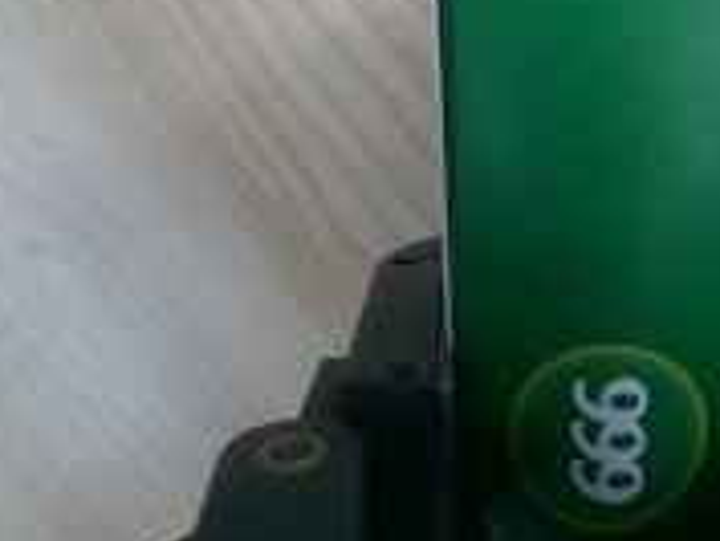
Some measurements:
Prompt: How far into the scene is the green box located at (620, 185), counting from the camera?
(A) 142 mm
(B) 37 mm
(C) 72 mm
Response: C

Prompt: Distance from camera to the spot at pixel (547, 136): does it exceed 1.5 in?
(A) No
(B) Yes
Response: B

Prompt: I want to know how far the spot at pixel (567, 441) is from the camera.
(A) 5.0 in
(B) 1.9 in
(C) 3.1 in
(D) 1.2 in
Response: C

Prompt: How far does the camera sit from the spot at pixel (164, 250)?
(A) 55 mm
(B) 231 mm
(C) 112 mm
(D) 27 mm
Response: B

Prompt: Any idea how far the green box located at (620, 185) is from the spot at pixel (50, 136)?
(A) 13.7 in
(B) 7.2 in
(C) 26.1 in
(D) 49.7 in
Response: B

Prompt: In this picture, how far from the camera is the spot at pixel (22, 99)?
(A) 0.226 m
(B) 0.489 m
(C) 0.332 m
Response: A

